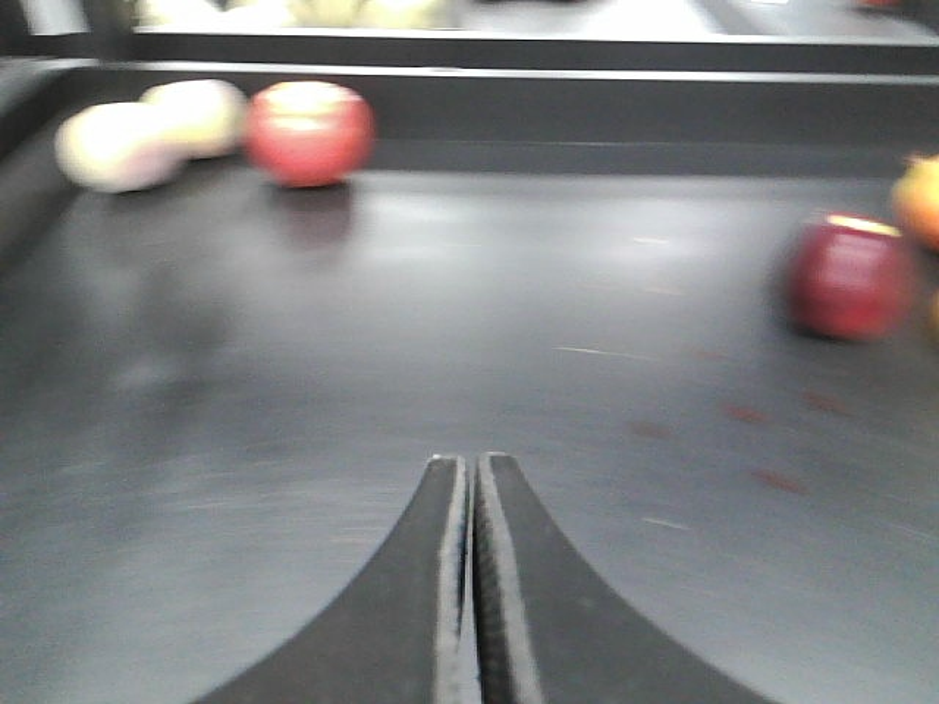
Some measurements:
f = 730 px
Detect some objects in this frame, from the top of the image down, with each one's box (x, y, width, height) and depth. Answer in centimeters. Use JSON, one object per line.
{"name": "red apple", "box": [246, 81, 128, 105], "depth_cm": 66.2}
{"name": "red apple", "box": [788, 213, 126, 127], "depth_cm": 48.7}

